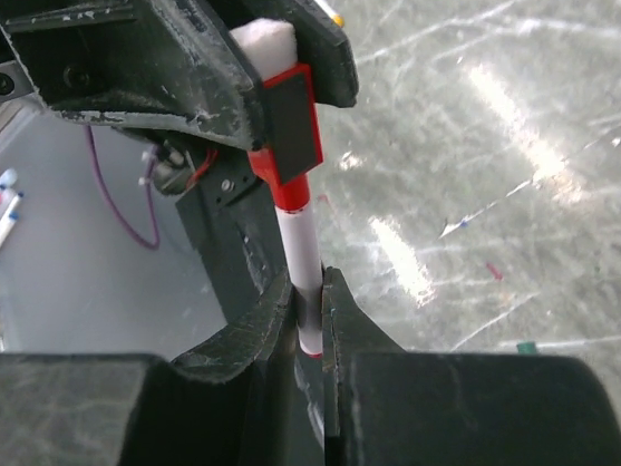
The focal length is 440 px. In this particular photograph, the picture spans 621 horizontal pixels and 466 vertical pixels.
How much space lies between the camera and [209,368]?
6.4cm

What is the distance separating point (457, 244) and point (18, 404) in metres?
0.356

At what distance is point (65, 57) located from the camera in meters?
0.113

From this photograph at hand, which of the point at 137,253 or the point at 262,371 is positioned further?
the point at 137,253

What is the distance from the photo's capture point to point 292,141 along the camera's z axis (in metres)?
0.084

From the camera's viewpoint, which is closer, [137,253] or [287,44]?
[287,44]

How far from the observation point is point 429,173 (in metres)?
0.378

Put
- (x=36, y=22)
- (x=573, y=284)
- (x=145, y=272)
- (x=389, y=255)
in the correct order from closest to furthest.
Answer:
(x=36, y=22) < (x=573, y=284) < (x=389, y=255) < (x=145, y=272)

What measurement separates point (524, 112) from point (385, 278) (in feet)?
0.590

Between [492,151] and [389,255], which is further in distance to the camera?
[389,255]

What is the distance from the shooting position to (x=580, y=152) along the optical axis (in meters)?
0.322

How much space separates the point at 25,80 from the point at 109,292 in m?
0.480

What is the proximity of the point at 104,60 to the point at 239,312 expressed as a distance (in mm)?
362

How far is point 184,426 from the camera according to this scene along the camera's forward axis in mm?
40

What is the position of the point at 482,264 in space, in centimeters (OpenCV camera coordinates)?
(13.8, 2.5, 34.7)

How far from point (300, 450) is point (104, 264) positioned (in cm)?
53.4

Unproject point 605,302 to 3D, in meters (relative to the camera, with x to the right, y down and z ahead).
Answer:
(0.210, 0.050, 0.303)

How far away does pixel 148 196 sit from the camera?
1.770ft

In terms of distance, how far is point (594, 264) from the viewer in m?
0.309

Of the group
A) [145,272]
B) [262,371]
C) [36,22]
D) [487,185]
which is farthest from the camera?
[145,272]

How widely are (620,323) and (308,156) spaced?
311mm

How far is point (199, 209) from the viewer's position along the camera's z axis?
49.6 centimetres

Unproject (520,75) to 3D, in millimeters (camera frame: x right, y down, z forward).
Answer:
(173, -130, 350)
